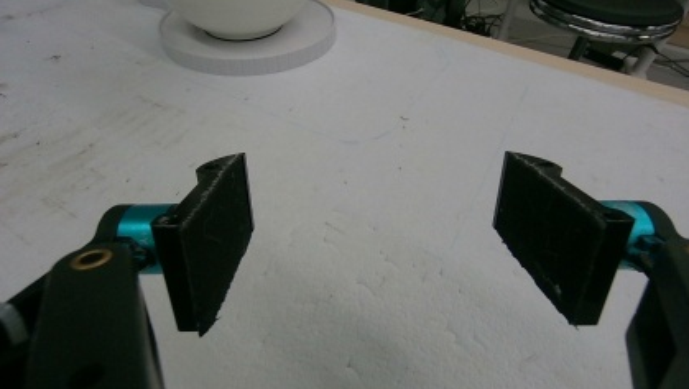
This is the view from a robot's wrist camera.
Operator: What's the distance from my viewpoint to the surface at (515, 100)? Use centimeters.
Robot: 28.4 cm
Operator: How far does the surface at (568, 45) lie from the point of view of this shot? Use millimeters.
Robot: 1677 mm
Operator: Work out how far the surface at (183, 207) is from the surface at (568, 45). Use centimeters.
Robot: 205.9 cm
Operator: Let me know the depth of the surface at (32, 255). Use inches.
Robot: 6.9 in
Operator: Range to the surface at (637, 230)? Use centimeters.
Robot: 8.0 cm
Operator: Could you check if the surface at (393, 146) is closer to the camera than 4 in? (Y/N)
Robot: N
